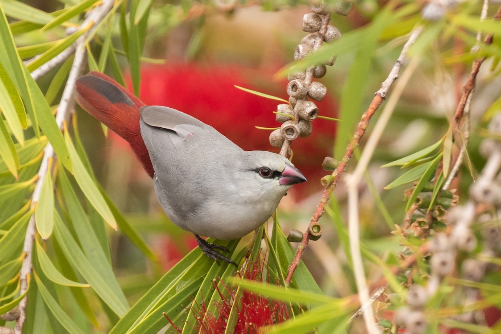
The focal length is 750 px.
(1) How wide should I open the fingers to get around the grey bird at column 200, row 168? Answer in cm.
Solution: 3.7cm.
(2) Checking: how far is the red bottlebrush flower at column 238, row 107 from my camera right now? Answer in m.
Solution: 0.410m.
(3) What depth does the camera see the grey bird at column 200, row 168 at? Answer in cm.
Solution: 28.2cm.
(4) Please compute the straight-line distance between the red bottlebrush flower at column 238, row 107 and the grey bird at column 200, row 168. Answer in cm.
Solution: 13.3cm.
